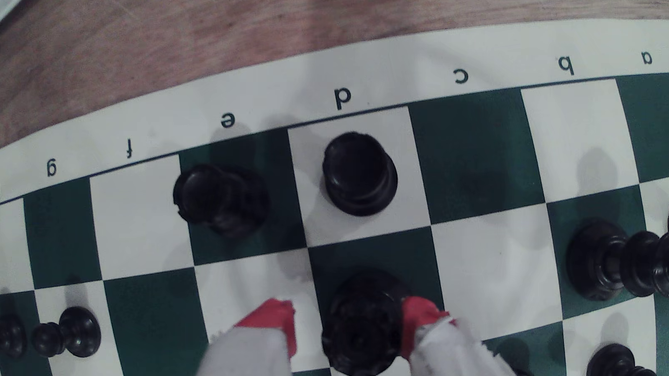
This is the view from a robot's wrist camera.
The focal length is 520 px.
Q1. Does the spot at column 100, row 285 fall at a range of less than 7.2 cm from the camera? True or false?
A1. False.

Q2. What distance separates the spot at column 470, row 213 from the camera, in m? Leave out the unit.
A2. 0.151

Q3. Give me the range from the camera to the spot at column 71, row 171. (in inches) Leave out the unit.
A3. 6.5

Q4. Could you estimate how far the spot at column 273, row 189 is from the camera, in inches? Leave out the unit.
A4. 6.2

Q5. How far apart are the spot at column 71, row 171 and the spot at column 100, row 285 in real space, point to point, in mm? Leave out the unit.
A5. 43

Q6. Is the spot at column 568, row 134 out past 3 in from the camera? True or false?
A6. True.

